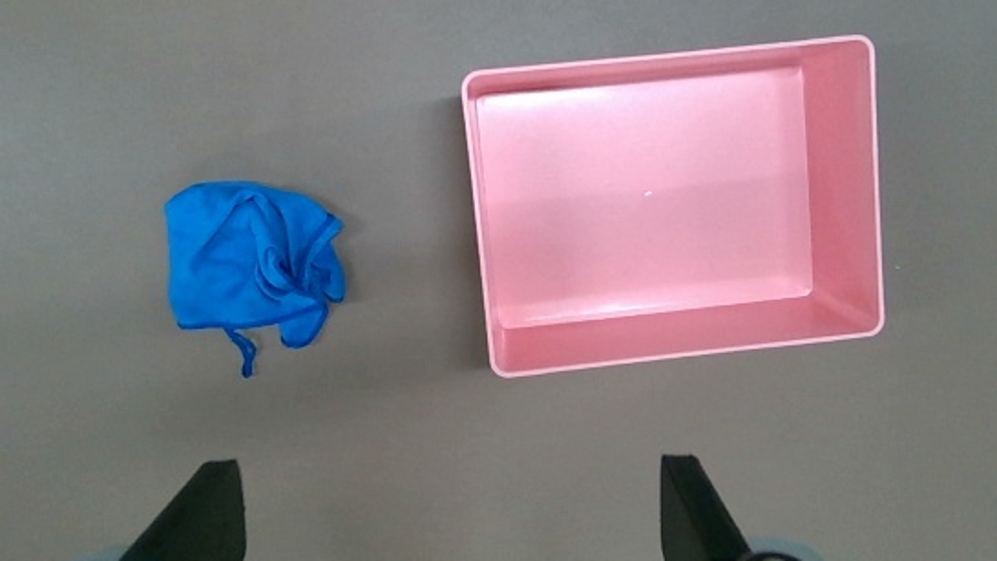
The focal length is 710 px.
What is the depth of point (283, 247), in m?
0.62
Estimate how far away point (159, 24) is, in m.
0.62
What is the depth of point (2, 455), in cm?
66.4
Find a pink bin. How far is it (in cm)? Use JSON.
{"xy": [680, 205], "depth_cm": 64.8}
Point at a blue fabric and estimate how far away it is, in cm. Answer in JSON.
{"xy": [252, 260], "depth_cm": 61.9}
